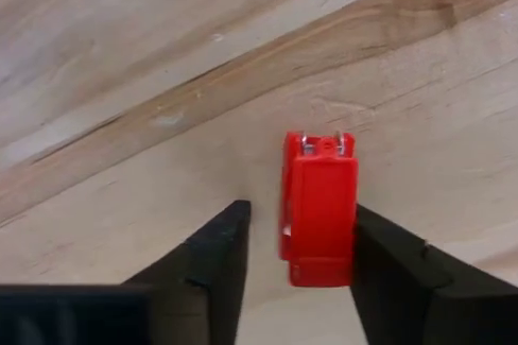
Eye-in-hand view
Prompt: I'm about to grab the stapler. How wide is it? I need it in centimeters.
Response: 1.8 cm

Prompt: Determine the length of the stapler. I need it in centimeters.
Response: 3.8 cm

